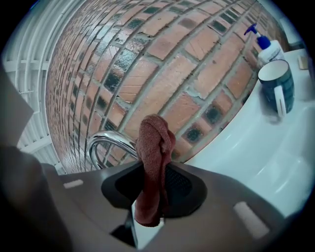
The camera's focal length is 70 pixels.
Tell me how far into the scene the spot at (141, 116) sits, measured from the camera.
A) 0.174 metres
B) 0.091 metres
A
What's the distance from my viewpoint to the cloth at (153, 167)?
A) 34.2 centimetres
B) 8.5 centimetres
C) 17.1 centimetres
B
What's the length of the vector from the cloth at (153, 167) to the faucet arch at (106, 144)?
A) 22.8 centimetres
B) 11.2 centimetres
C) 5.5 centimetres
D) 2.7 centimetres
A
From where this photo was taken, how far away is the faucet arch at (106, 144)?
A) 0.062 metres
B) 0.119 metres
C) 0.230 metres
C
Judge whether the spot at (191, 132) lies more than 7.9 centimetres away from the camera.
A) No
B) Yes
B
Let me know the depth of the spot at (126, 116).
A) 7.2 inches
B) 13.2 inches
A
